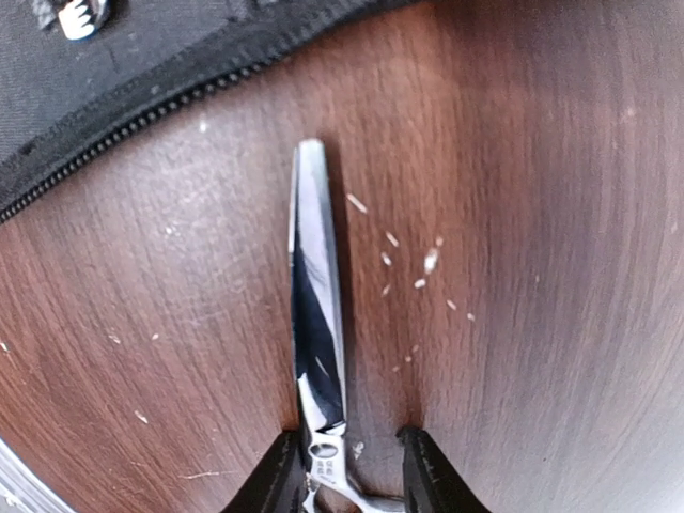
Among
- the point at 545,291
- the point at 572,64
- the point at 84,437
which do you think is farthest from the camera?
the point at 84,437

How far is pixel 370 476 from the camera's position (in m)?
0.099

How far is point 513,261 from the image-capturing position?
2.65 inches

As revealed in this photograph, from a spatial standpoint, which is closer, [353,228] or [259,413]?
[353,228]

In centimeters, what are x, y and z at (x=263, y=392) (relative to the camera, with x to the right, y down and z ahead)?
(-2.0, 3.3, 8.1)

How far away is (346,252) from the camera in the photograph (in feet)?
0.216

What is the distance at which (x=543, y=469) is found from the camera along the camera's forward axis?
107mm

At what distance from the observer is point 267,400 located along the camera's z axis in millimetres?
83

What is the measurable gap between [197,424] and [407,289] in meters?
0.070

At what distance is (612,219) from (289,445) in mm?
93

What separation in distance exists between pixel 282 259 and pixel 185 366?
3.9 cm

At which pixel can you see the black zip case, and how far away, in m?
(128, 64), 0.043 m

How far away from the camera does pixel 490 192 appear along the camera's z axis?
0.061 meters

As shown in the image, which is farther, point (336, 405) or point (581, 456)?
point (581, 456)

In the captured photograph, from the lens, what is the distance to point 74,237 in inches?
2.47

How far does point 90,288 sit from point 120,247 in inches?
0.62

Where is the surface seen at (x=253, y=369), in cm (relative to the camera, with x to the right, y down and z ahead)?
(-2.1, 2.6, 7.8)

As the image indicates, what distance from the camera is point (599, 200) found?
0.203ft
